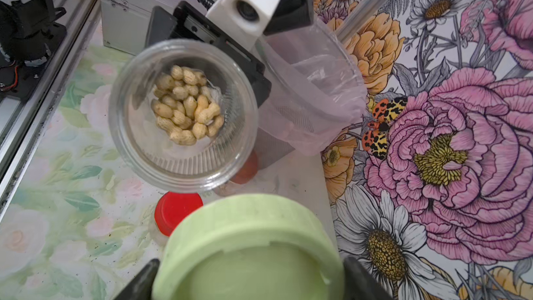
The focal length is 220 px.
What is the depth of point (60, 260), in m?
0.338
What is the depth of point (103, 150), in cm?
43.1
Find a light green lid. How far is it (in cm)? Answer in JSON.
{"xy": [249, 243], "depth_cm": 7.3}
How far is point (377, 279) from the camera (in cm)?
51.4
